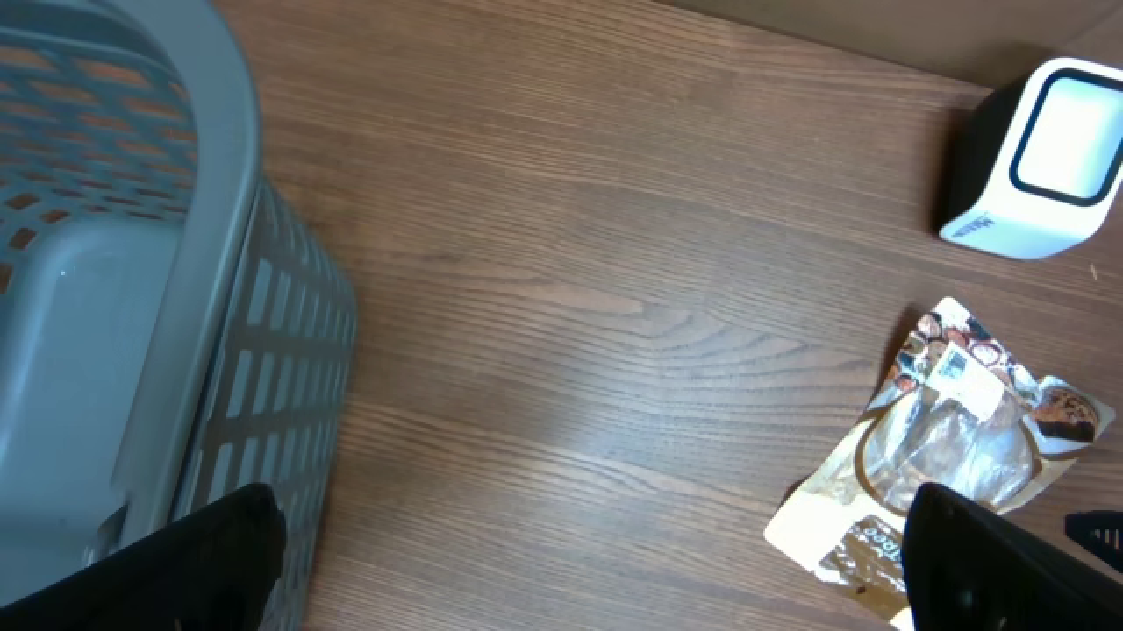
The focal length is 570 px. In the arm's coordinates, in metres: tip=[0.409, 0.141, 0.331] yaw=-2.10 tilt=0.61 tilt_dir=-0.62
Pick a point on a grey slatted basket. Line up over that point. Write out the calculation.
Grey slatted basket: at (178, 297)
Going straight down, the gripper lands at: (535, 429)
Offset right in the picture ≈ -0.102 m
Offset up in the picture ≈ 0.047 m
Picture right, in the arm's axes = (cos(yaw), sin(yaw)) = (cos(-2.10), sin(-2.10)) = (-0.505, -0.863)
Picture up, in the arm's axes = (-sin(yaw), cos(yaw)) = (0.863, -0.505)
Move = offset right × picture right + offset up × picture up = -0.102 × (-0.505, -0.863) + 0.047 × (0.863, -0.505) = (0.092, 0.064) m
New position = tip + move = (0.409, 0.141) + (0.092, 0.064) = (0.501, 0.205) m
Distance to move = √(0.092² + 0.064²) = 0.112 m
Lined up before the move (within 0.02 m)? 0.112 ≥ 0.02, so no
